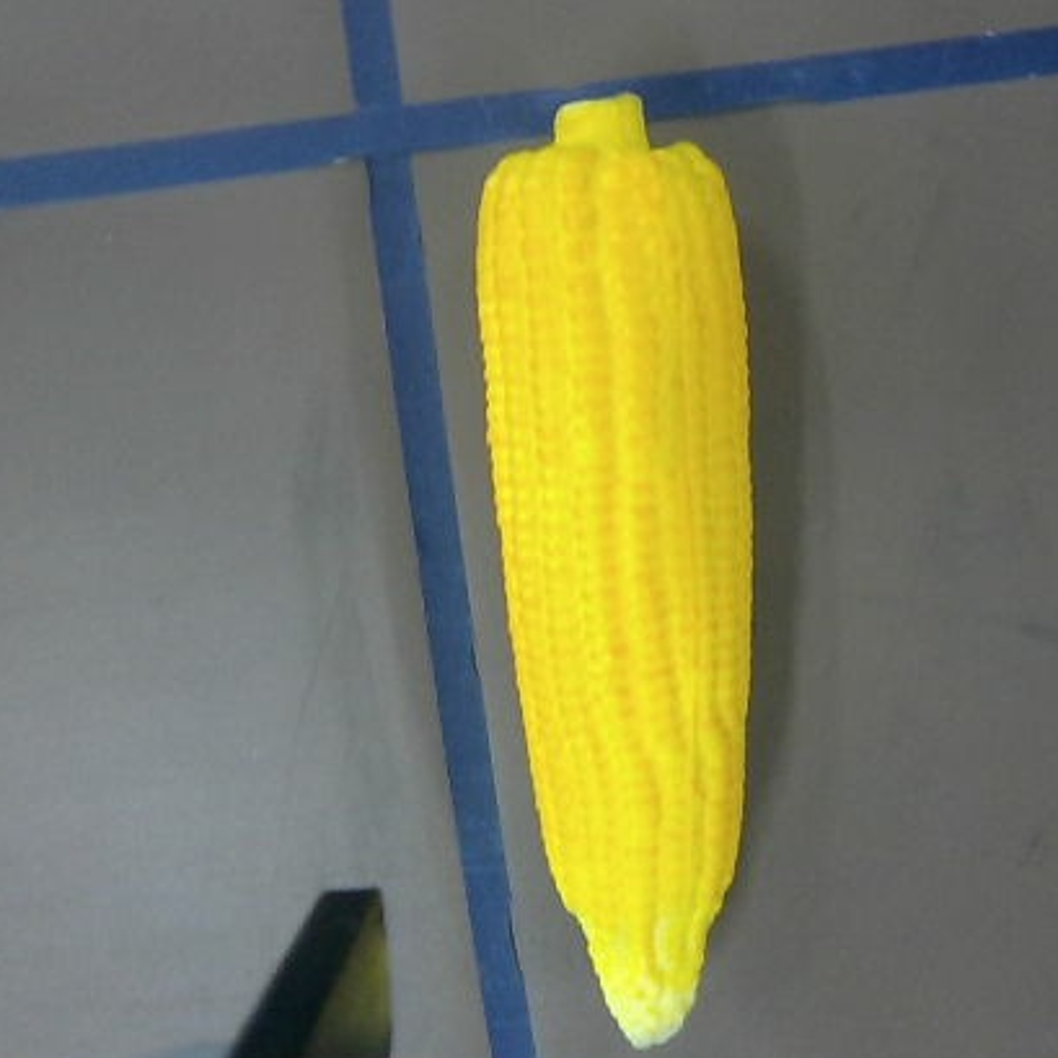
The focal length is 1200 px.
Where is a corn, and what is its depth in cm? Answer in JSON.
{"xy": [611, 316], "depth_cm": 20.8}
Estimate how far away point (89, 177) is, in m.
0.247
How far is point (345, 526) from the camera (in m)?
0.258
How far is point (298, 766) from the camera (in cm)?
26.4
